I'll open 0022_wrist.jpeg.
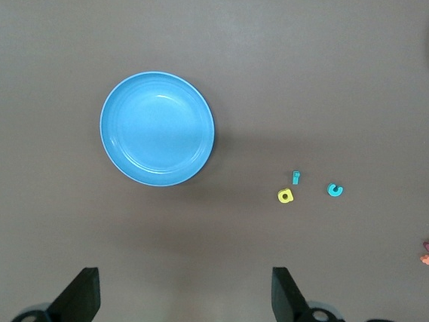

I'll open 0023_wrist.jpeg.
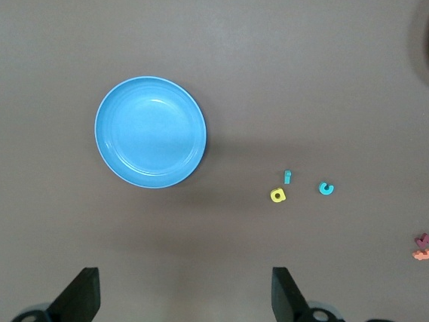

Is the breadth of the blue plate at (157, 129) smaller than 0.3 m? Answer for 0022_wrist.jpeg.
Yes.
